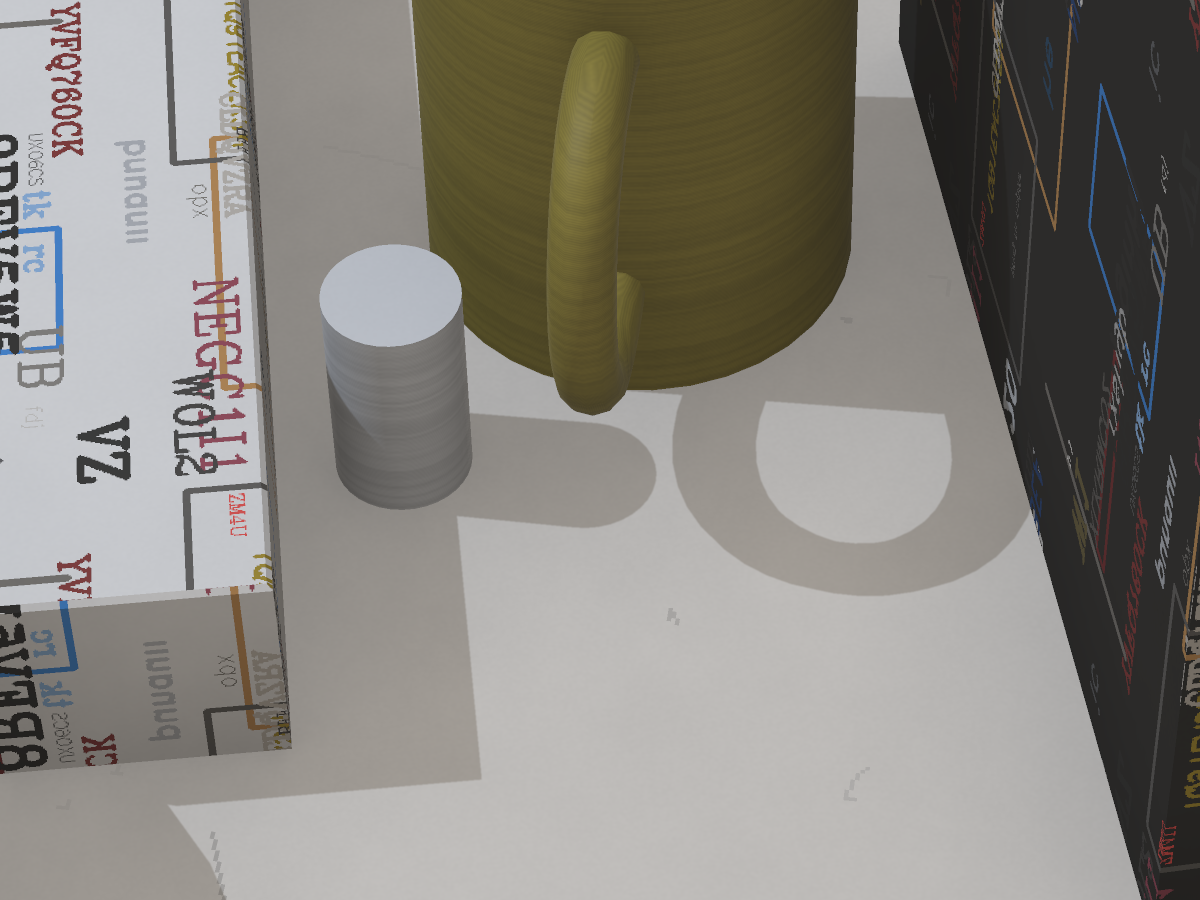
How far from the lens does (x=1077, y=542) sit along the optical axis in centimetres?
63.1

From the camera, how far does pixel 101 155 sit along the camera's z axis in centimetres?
66.9

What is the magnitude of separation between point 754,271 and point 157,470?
0.337ft

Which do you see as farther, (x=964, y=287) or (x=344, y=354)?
(x=964, y=287)

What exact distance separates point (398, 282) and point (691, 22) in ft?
0.199

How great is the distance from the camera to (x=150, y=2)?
0.692 metres

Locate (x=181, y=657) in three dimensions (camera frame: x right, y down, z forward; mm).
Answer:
(-59, 29, 620)

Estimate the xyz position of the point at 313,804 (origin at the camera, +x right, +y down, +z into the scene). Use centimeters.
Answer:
(-4.1, 5.1, 63.2)

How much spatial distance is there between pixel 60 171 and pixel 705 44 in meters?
0.104

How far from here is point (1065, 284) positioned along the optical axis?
2.021ft

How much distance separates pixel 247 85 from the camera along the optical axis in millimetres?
695

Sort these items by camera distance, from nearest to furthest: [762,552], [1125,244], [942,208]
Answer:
1. [1125,244]
2. [762,552]
3. [942,208]

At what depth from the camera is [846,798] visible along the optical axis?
0.630 m

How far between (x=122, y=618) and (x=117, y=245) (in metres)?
0.070

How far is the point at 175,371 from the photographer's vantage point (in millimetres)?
639

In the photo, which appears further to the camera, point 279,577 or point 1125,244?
point 279,577

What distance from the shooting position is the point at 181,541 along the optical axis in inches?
24.27
